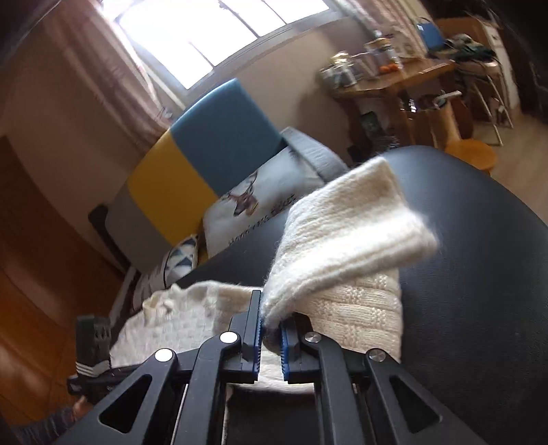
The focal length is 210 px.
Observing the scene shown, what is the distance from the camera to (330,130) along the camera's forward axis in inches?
40.15

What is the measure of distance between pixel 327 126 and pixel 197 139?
27.04 inches

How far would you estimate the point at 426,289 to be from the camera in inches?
5.88

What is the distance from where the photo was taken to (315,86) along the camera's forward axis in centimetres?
89.1

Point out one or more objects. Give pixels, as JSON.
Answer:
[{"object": "wooden stool", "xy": [470, 154]}, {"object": "table", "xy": [479, 274]}]

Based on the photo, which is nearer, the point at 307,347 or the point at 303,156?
the point at 307,347

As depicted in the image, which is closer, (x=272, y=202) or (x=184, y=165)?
(x=272, y=202)

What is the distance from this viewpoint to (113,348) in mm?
441

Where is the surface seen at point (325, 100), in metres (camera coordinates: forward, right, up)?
(0.932, 0.302, 0.747)

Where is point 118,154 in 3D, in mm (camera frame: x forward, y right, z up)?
(974, -928, 518)

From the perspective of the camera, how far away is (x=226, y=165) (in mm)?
841

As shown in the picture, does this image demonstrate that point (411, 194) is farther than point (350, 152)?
No

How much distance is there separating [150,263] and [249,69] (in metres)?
1.212

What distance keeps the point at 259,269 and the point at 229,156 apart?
65.3 cm

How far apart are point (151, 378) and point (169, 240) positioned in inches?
42.33

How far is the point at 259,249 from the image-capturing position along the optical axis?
0.356 metres

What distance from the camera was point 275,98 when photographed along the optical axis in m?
0.934

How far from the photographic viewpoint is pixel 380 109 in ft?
2.882
